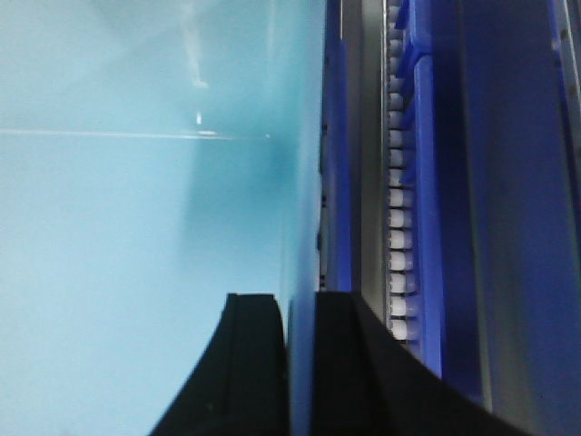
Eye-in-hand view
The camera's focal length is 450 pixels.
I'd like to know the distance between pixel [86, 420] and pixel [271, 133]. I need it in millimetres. approximately 174 mm
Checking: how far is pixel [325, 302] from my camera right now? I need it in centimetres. approximately 11 cm
